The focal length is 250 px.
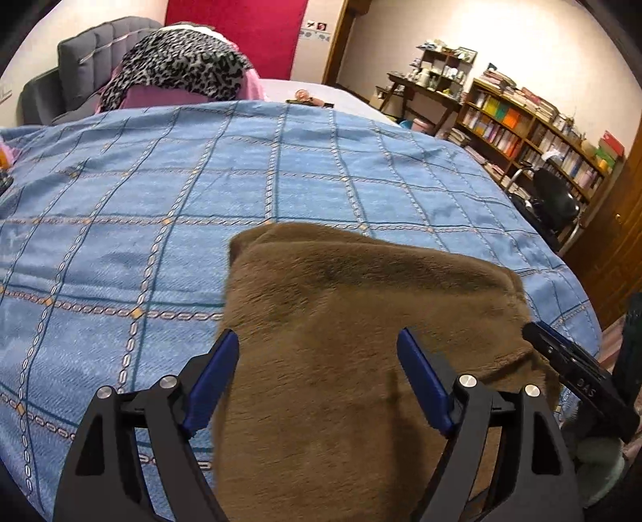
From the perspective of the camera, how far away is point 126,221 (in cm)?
24.5

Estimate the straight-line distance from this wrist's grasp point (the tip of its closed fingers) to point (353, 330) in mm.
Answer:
20

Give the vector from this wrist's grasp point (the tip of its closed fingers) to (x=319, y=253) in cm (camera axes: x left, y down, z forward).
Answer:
(-0.1, -4.2, 2.9)

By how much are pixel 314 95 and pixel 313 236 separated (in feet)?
6.466

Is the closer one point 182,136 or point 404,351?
point 404,351

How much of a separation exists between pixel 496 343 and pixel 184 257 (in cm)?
29.3

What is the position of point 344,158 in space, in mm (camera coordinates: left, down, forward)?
(-54, -219, 473)

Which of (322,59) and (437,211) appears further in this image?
(322,59)

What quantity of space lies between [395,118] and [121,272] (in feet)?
11.954

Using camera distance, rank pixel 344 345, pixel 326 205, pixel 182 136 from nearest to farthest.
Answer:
pixel 344 345
pixel 326 205
pixel 182 136

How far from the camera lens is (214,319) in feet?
0.659

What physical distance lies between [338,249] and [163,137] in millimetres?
483

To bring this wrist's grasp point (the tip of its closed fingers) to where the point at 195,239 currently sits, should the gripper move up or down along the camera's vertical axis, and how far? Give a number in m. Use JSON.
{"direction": "up", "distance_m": 0.064}

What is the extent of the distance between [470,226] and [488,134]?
2.210 metres

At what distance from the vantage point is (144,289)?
0.646 feet

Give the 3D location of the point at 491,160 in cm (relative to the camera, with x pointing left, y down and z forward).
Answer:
(-168.5, -102.0, 180.4)

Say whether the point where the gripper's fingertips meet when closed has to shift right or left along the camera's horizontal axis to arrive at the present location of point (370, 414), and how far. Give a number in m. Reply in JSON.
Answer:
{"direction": "right", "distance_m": 0.025}

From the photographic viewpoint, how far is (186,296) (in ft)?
0.680

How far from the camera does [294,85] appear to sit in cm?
185.6

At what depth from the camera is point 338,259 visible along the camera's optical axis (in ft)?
0.522

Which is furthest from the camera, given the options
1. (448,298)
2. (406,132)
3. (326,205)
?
(406,132)

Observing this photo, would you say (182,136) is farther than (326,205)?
Yes

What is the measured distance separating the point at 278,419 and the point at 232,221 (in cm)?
24.4

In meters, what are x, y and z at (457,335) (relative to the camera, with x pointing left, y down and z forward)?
(-0.093, 0.046, 0.141)

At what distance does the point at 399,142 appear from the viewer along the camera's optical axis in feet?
1.976

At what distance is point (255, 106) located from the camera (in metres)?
0.511

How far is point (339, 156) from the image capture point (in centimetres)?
47.4
